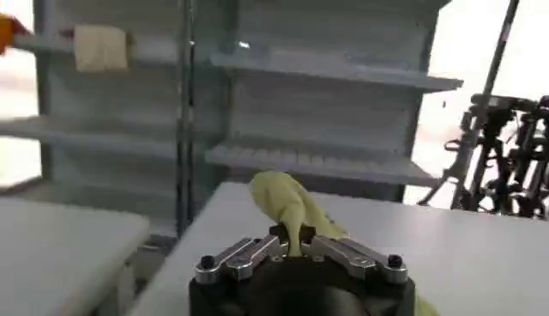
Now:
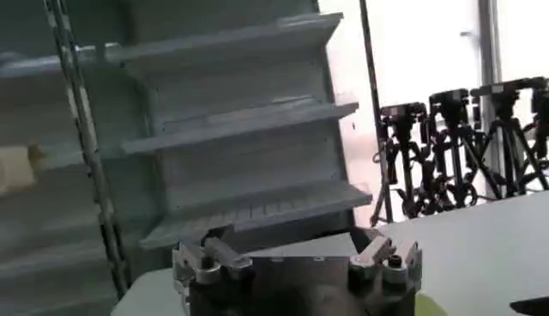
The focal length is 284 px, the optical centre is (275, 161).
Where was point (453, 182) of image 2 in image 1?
[524, 194]
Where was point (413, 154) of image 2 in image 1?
[494, 153]
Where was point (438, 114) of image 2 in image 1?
[541, 120]
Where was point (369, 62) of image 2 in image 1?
[501, 37]
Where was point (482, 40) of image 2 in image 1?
out of view
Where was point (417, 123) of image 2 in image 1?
[515, 121]
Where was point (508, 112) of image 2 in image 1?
out of view
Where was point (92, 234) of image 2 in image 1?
[158, 133]
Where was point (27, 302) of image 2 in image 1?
[91, 174]
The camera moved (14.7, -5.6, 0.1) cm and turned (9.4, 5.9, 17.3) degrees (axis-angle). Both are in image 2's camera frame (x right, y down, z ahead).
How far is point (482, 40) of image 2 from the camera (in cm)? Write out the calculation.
In image 1: out of view, so can't triangulate
Estimated depth ~ 170.1 cm
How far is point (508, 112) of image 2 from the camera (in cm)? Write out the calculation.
In image 1: out of view, so can't triangulate
Estimated depth ~ 129.9 cm
